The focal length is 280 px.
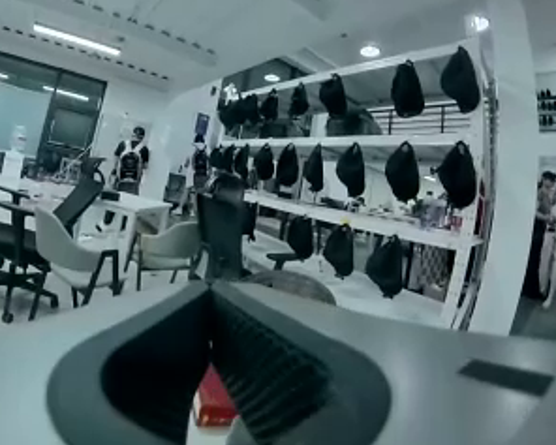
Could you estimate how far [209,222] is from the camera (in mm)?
1758

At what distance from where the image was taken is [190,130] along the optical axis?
4.69 metres

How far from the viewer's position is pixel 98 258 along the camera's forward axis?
1.25 m

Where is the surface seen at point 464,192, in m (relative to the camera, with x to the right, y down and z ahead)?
(0.750, -0.084, 1.102)

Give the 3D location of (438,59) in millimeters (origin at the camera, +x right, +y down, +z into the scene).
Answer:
(821, -724, 1196)

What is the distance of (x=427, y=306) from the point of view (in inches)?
63.95

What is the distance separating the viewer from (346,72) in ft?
5.07

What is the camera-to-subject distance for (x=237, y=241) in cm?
159.9

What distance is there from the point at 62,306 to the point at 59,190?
319.2cm

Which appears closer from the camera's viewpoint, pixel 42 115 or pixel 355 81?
pixel 355 81

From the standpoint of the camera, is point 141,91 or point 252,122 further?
point 141,91

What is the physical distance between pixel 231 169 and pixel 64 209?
1.30 m

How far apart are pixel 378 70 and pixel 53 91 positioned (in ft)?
15.78

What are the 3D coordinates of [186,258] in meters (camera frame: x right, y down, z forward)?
(-0.613, 0.264, 1.929)

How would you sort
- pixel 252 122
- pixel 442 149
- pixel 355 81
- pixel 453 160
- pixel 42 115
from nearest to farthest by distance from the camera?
pixel 453 160 → pixel 442 149 → pixel 355 81 → pixel 252 122 → pixel 42 115

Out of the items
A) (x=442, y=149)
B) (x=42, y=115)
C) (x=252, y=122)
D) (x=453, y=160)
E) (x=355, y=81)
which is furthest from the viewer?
(x=42, y=115)

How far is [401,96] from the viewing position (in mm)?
1261

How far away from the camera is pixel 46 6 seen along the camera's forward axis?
73.34 inches

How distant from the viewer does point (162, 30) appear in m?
2.86

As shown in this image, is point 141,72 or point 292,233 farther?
point 141,72

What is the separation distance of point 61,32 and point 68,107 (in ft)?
5.28

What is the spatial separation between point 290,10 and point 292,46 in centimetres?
68.5

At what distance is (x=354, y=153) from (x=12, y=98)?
5091 mm
